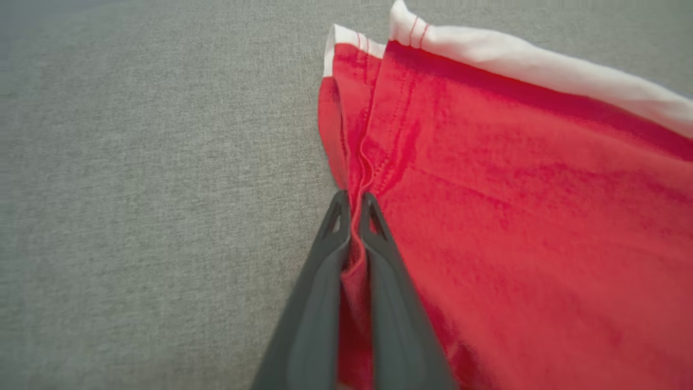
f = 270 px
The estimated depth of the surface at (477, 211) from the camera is 10 centimeters.
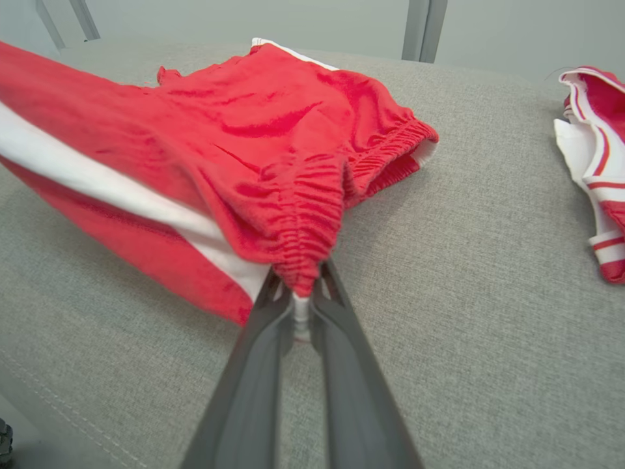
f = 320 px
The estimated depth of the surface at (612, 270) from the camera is 17 centimeters.
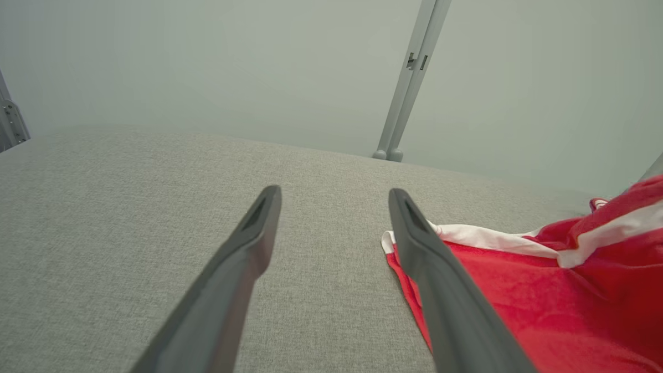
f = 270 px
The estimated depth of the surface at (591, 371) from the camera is 18 centimeters.
